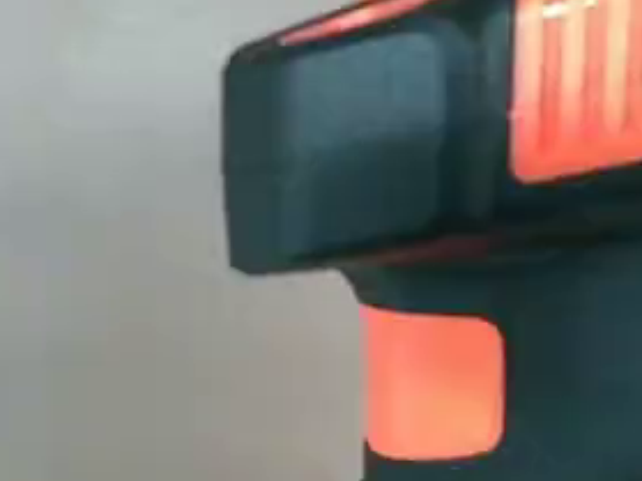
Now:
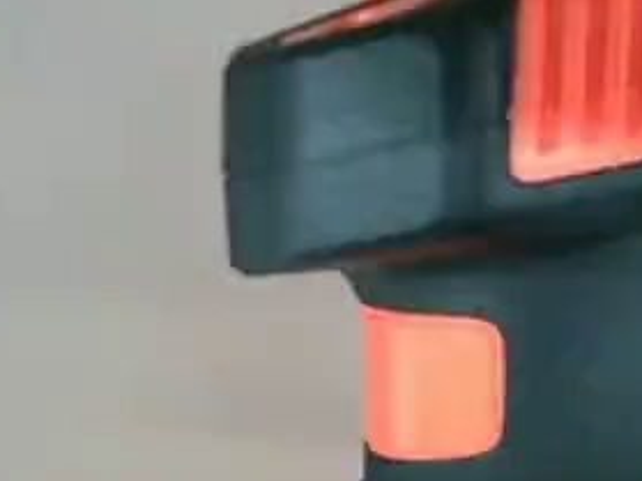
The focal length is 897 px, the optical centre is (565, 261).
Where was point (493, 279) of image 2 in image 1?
moved
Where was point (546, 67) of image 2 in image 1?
moved
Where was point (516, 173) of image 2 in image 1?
moved
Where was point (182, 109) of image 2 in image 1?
out of view
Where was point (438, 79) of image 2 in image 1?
moved
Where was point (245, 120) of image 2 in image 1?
on the gripper
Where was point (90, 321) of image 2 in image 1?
out of view
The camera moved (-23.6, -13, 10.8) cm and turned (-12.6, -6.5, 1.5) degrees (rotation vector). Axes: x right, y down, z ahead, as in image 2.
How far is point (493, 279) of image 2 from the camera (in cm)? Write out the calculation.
Match in image 1: it moved, so can't triangulate
Depth by eye ≈ 11.0 cm
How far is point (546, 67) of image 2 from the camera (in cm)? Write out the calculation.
Match in image 1: it moved, so can't triangulate
Depth by eye ≈ 9.2 cm
